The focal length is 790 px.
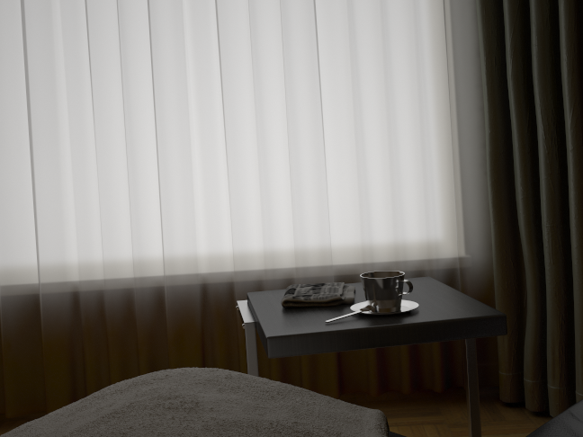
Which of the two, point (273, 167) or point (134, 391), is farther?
point (273, 167)

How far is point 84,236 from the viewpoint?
270 cm

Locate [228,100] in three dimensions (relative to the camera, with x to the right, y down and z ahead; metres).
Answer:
(-0.21, -0.40, 2.64)

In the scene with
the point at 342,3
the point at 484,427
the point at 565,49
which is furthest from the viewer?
the point at 342,3

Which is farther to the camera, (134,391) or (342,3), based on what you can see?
(342,3)

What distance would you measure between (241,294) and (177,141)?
56 cm

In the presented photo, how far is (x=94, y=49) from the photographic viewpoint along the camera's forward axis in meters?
2.63

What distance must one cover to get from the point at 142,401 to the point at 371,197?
5.07 ft

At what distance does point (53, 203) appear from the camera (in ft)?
8.79

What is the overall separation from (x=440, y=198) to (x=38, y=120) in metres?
1.38

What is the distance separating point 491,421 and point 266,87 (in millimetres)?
1287

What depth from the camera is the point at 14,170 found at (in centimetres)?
270

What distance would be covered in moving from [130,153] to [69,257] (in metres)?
0.43

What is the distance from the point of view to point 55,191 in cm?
268

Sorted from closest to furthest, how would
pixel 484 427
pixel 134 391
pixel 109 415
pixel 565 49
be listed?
1. pixel 109 415
2. pixel 134 391
3. pixel 565 49
4. pixel 484 427

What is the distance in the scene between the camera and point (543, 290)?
2513 mm

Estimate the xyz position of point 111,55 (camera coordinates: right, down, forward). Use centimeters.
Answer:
(-61, -55, 266)

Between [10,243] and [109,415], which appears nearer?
[109,415]

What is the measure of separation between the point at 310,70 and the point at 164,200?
0.65 meters

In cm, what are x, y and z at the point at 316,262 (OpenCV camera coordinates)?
(8, 15, 269)

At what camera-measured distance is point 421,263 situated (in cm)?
271

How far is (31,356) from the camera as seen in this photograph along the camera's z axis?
9.07 feet

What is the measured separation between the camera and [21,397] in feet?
9.03
